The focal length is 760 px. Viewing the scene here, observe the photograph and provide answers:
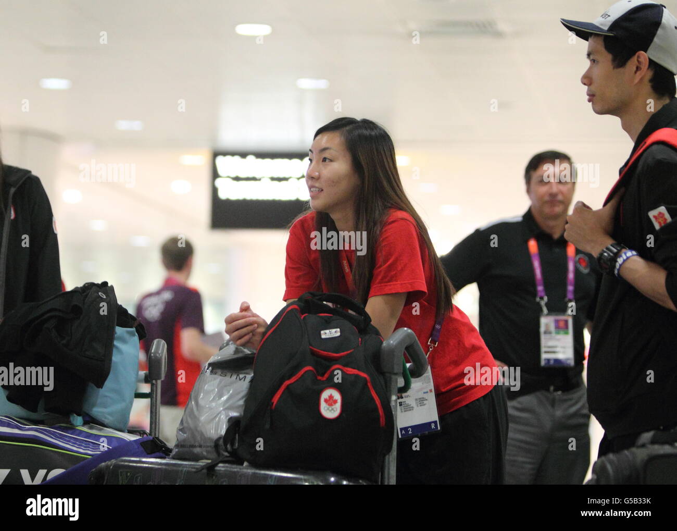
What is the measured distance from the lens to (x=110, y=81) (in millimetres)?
6332

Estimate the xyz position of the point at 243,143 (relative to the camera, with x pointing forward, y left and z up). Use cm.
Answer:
(821, 103, 132)

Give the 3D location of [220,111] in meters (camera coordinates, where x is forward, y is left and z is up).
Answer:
(7.14, 1.11, 1.45)

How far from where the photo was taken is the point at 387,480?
167cm

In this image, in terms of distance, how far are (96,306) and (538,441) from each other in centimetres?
192

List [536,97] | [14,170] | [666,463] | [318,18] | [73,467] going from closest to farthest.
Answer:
1. [666,463]
2. [73,467]
3. [14,170]
4. [318,18]
5. [536,97]

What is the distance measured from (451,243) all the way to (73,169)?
778cm

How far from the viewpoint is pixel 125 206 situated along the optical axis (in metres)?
12.3

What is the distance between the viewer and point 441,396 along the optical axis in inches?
79.0

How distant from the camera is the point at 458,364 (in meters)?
2.03

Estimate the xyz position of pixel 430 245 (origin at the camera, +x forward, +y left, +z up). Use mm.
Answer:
(1983, -241, 53)

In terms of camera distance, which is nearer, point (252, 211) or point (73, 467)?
point (73, 467)

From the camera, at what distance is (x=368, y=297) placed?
1.97 meters

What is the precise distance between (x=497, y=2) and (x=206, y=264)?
12.5m

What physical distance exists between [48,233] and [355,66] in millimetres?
4055

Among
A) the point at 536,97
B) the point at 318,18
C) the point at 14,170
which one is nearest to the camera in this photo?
the point at 14,170

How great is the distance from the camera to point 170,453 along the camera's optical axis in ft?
6.81

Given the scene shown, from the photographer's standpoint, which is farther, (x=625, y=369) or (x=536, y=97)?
(x=536, y=97)

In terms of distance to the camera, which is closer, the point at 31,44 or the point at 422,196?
the point at 31,44

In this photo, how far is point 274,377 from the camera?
1577 mm

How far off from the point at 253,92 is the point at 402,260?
16.5 ft

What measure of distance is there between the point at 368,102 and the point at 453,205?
16.5ft

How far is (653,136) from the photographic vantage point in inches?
64.6
